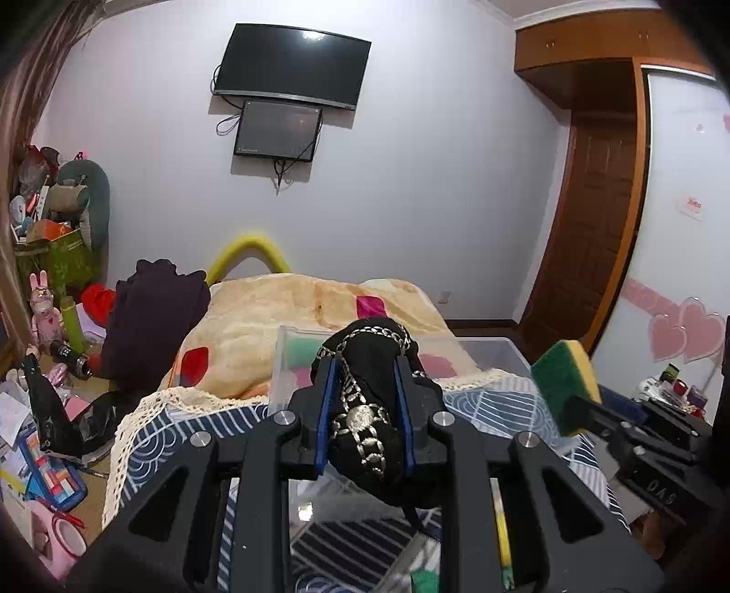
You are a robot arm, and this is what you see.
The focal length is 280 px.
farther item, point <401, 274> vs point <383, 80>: point <401, 274>
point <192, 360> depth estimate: 48 centimetres
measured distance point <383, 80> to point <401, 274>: 117 centimetres
